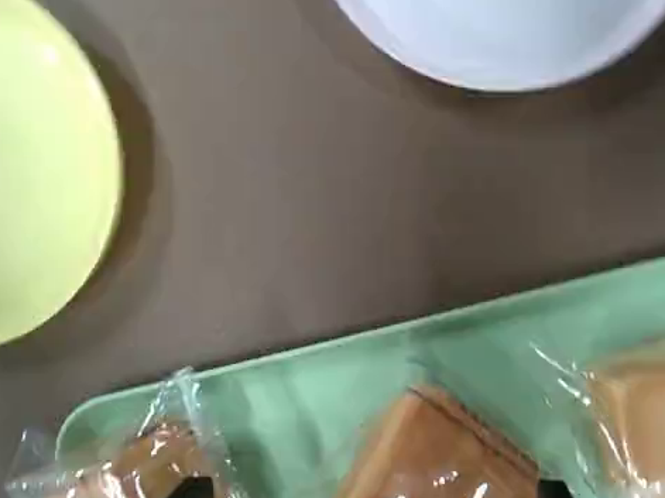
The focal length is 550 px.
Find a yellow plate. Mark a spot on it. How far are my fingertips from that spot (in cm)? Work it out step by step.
Where the fingertips would meet: at (378, 487), depth ~ 15.6 cm
Yellow plate: at (36, 146), depth ~ 27.4 cm
Ahead = object depth - fingertip depth = 27.4 - 15.6 = 11.8 cm
Right of the fingertips ~ -18.0 cm
Down from the fingertips ~ -13.4 cm
Distance = sqrt(ahead**2 + right**2 + down**2) = sqrt(11.8**2 + (-18.0)**2 + (-13.4)**2) = 25.4 cm
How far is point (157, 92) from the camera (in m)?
0.27
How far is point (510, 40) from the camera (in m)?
0.26
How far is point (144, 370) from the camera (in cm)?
28.8
